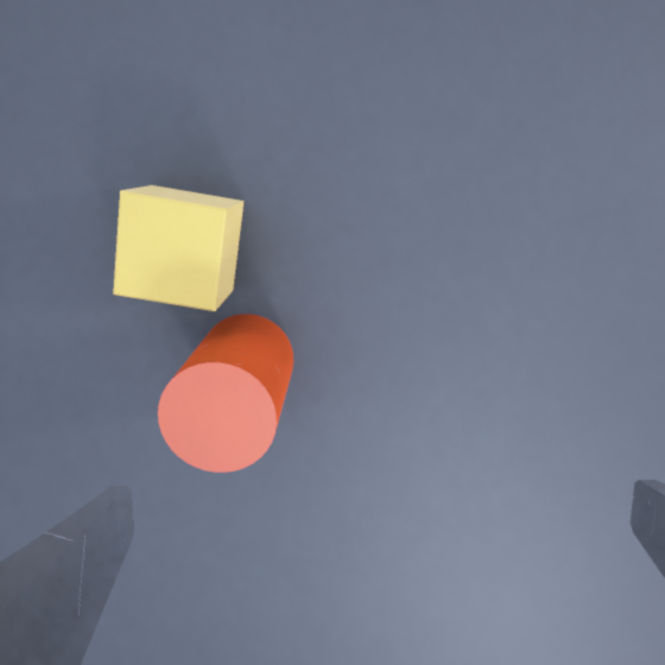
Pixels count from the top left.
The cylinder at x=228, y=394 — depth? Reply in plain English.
Roughly 20.3cm from the viewpoint.
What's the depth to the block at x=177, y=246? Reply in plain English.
About 21.6cm.
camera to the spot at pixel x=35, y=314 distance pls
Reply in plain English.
The depth is 26.3cm.
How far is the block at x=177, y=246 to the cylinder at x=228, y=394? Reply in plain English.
About 5.5cm apart.
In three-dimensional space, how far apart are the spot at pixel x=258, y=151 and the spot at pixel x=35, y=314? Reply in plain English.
About 11.7cm.
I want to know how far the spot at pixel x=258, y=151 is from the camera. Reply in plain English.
Looks like 24.1cm.
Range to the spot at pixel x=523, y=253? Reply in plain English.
Close to 24.9cm.
